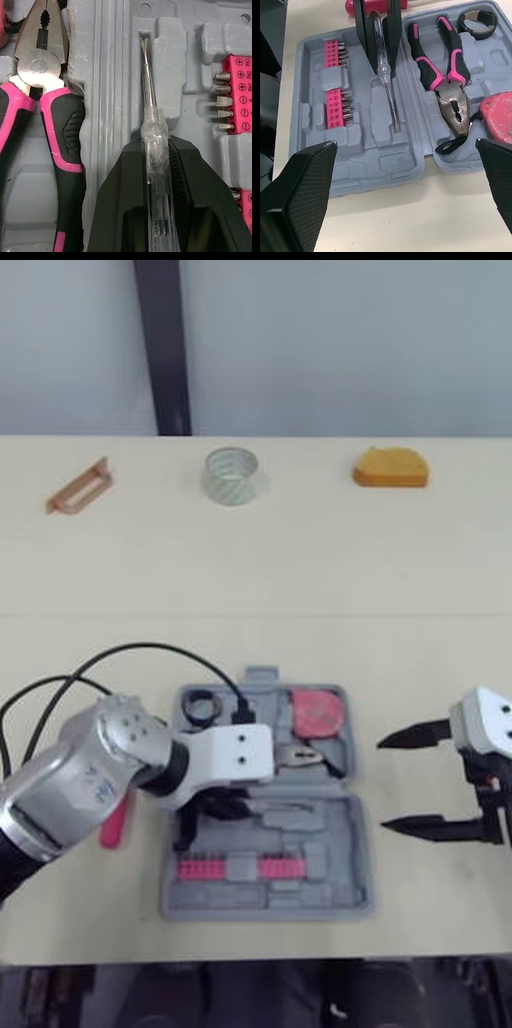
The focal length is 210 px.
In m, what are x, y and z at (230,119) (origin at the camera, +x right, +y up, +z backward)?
(0.061, 0.004, -0.115)

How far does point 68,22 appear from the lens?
127mm

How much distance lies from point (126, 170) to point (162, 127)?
0.03m

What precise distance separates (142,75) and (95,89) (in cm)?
2.7

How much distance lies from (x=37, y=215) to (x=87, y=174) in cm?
3.3

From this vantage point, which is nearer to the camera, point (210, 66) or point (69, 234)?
point (69, 234)

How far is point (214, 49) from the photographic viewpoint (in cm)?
11.7

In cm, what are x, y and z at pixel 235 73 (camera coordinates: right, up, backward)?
(6.4, 3.1, -11.5)

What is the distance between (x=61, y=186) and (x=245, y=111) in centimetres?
10.6

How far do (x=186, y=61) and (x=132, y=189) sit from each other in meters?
0.09

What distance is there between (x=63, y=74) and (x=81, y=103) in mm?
21

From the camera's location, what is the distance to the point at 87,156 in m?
0.11

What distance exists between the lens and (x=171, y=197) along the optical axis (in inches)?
3.20

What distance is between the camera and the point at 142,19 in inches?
4.84

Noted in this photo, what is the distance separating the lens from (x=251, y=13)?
5.37 inches

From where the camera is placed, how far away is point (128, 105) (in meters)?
0.11

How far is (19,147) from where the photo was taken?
11.2 cm

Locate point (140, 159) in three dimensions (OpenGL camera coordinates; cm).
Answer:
(0.6, -1.3, -7.8)

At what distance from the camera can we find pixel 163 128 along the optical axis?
9.6 centimetres
